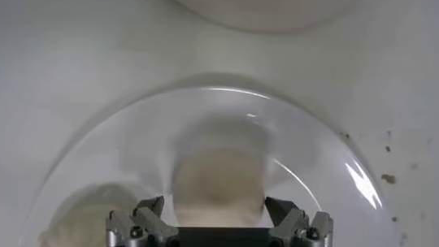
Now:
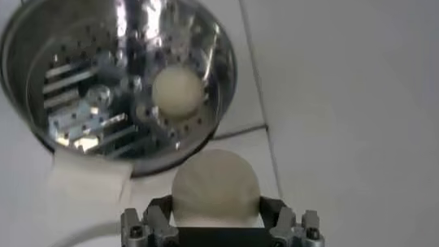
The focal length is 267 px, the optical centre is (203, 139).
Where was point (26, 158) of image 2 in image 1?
out of view
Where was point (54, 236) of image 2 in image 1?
[127, 66]
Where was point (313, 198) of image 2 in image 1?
out of view
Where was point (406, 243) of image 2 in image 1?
out of view
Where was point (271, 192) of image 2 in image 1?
out of view
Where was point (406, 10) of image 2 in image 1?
out of view
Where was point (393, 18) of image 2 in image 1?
out of view
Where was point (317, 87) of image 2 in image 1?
out of view
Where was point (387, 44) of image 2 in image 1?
out of view
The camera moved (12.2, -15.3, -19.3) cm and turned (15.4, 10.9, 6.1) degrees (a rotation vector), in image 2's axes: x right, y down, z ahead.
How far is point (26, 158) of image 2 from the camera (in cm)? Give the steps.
Match in image 1: out of view, so can't triangulate
Depth ≈ 48.3 cm
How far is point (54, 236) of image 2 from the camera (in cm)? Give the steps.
Match in image 1: (127, 66)
Lens distortion: small
Without the rotation = (127, 66) rotated by (-15.4, -10.9, -6.1) degrees = (68, 148)
Parallax in y = 148 - 236 = -88 px
Pixels from centre = 148 - 139 = 9 px
Depth = (focal length × move down - pixels from centre × move ahead) / parallax = (267 × (-15.3) - 9 × (-19.3)) / (-88) = (-4085.1 - (-173.7)) / (-88) = -3911.4 / (-88) = 44.4 cm
